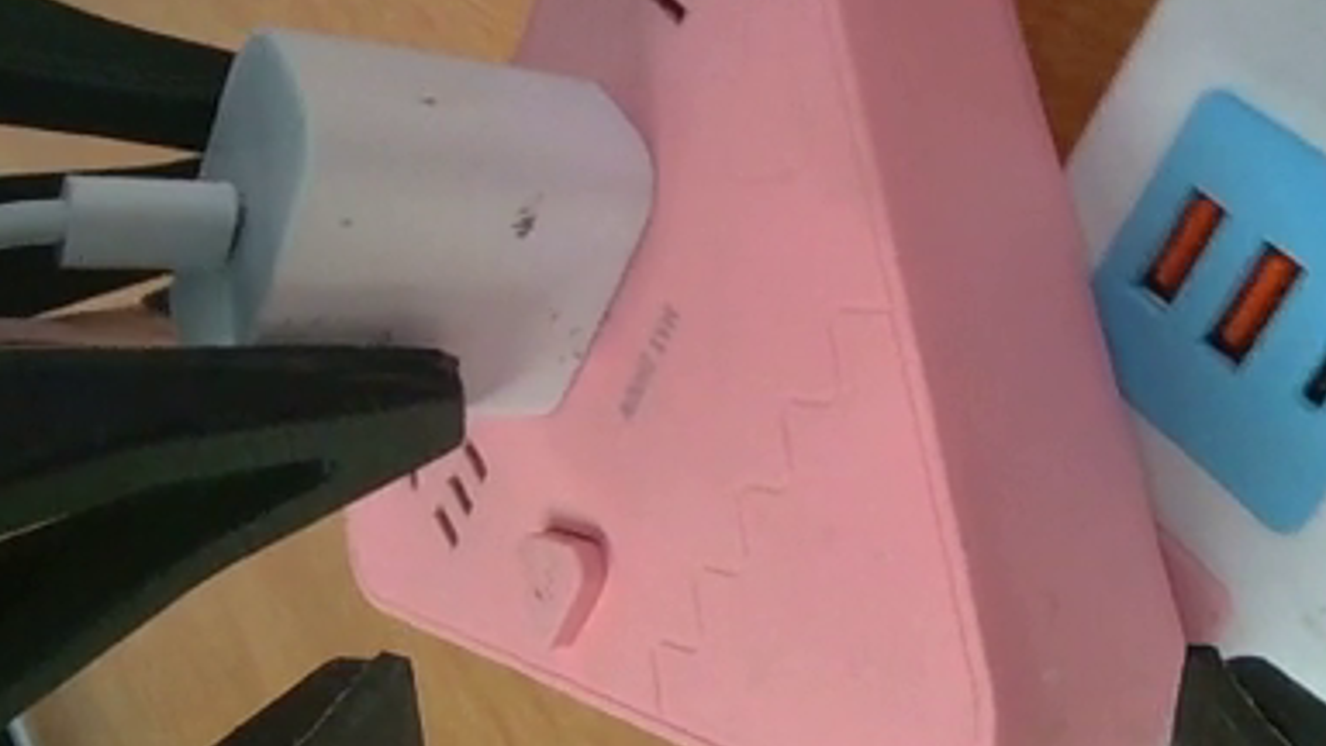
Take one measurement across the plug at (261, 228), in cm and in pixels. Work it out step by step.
True size: about 3.3 cm
Endpoints: (249, 344), (283, 32)
Size in the image = sqrt((283 - 249)^2 + (344 - 32)^2) = 314 px
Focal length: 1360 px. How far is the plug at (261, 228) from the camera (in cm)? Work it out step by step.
Depth = focal length * true size / size in the image = 1360 * 3.3 / 314 = 14.3 cm
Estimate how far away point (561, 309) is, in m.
0.159
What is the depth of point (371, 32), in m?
0.318
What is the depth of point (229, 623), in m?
0.373
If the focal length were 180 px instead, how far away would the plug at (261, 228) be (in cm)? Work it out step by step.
Depth = focal length * true size / size in the image = 180 * 3.3 / 314 = 1.9 cm
